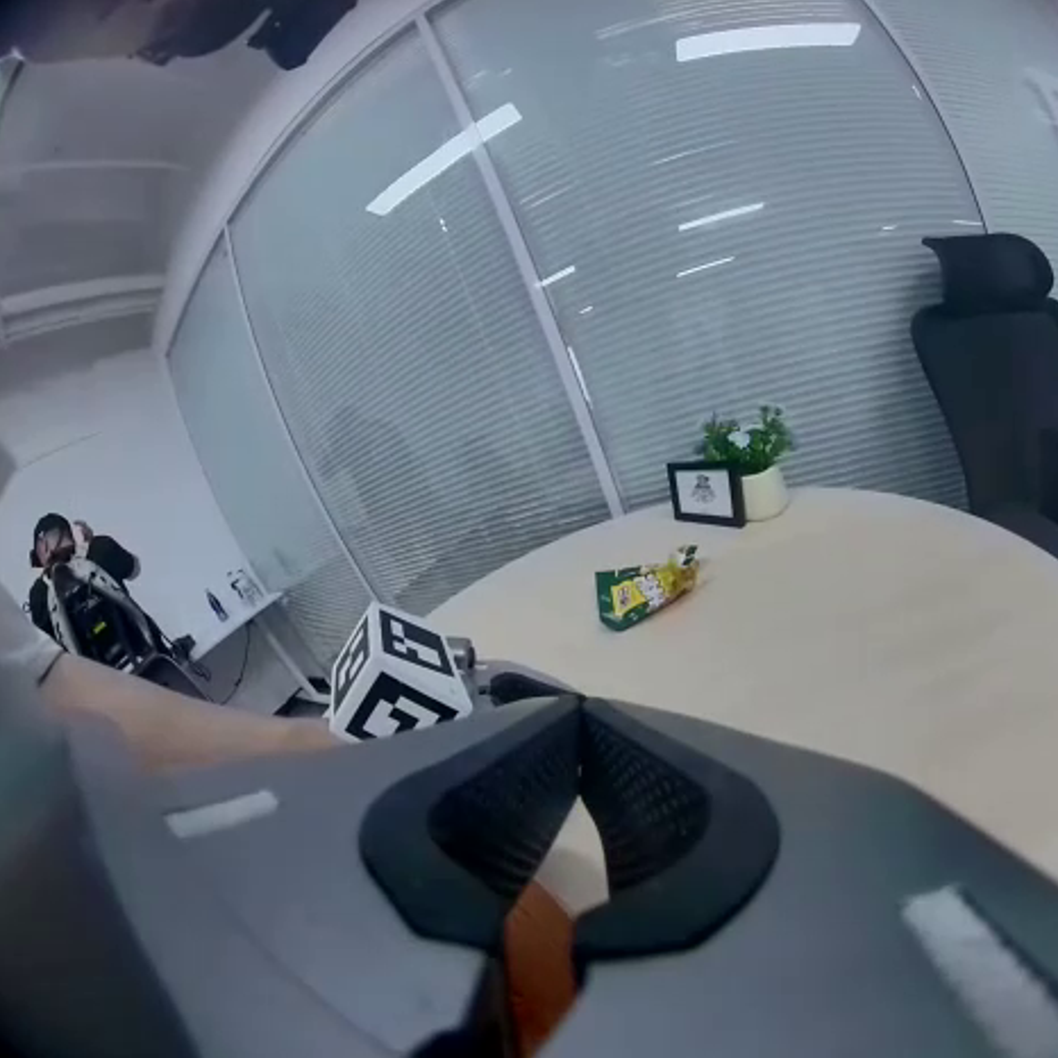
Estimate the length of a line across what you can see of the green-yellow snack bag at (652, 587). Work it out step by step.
Real size ≈ 14.0 cm
Edge pixels: (597, 604), (698, 575)
Size in pixels = √((698 − 597)² + (604 − 575)²) = 105 px
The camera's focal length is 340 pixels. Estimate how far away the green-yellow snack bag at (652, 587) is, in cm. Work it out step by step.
Depth = focal length × real size ÷ size in pixels = 340 × 14.0 ÷ 105 = 45.3 cm
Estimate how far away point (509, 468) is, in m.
0.89
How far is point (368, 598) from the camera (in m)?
1.30
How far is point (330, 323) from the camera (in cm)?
82.1
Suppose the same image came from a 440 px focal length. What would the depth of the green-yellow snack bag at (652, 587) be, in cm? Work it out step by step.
Depth = focal length × real size ÷ size in pixels = 440 × 14.0 ÷ 105 = 58.7 cm
